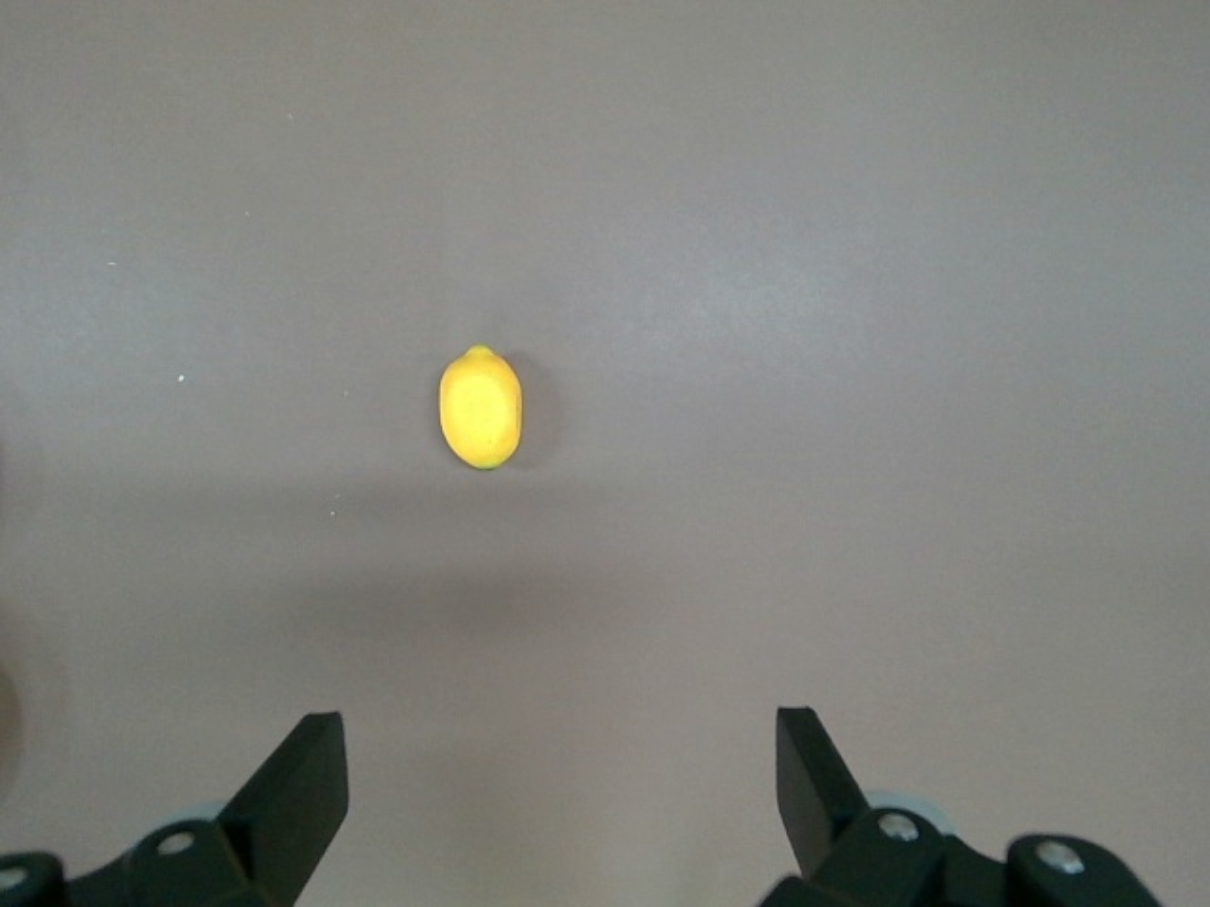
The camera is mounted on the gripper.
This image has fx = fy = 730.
the lemon aperture needed = 58 millimetres
true length of the lemon = 90 millimetres
the lemon camera range = 520 millimetres
